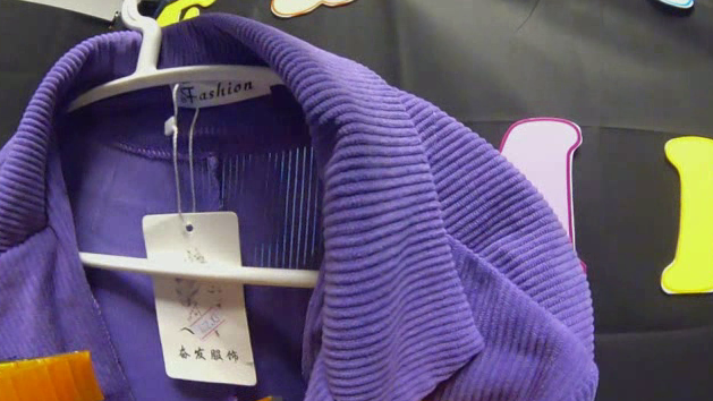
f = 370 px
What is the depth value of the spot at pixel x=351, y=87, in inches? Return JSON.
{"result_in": 3.7}

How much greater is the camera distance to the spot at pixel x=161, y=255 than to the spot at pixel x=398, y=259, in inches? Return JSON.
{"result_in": 1.5}

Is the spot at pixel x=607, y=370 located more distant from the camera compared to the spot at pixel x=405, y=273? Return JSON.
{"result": true}

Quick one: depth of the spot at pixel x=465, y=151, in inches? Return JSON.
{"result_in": 4.2}

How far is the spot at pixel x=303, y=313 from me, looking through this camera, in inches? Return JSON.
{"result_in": 4.8}

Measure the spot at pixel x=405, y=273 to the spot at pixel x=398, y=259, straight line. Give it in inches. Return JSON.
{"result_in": 0.2}

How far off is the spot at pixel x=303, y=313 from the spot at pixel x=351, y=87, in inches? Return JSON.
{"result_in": 3.4}

